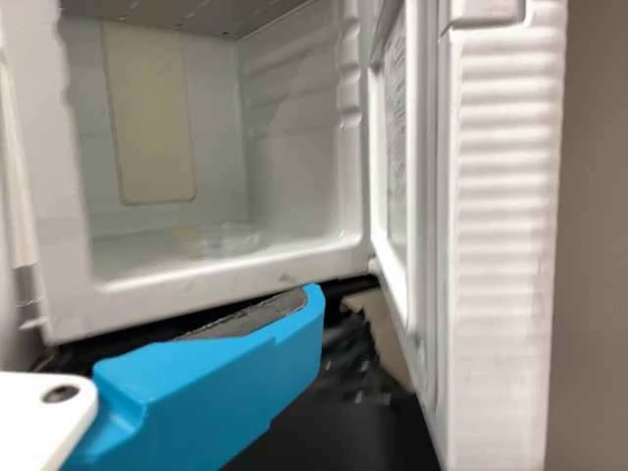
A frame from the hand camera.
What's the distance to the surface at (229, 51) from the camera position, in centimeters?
It's 58.0 cm away.

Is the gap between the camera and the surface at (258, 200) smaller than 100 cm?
yes

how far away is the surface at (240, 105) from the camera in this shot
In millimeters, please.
Around 601 mm.

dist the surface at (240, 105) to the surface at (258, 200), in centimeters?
About 13.1 cm, straight-line.

